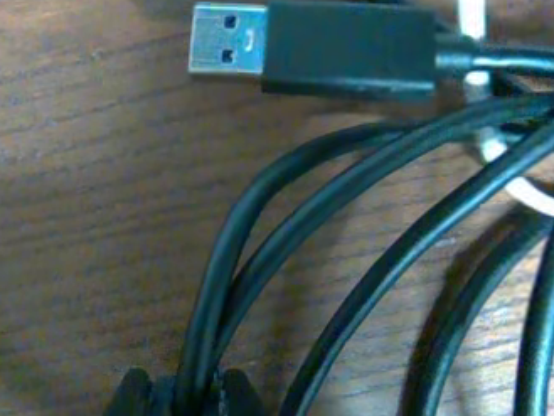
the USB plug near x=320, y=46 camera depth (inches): 3.9
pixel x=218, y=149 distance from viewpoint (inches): 4.3
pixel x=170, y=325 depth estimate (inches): 4.1
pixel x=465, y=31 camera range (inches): 4.5
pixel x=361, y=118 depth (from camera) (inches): 4.5
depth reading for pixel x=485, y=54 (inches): 4.0
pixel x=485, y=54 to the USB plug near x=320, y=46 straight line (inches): 1.1
